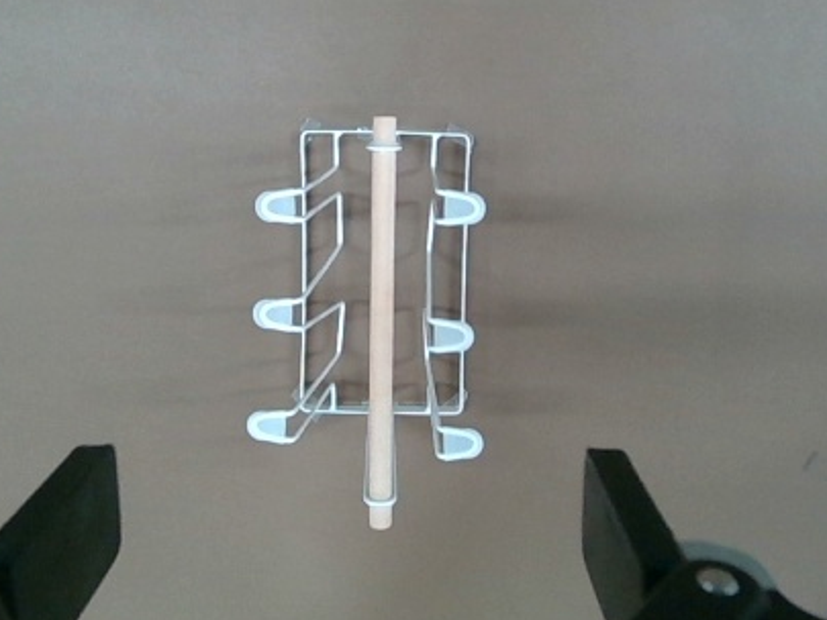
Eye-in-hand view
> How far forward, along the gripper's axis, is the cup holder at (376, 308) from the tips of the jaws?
about 0.298 m
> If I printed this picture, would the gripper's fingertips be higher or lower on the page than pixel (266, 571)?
higher
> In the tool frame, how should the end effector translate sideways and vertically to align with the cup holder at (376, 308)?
left: 0.004 m and down: 0.030 m
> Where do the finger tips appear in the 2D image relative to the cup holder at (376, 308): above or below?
below
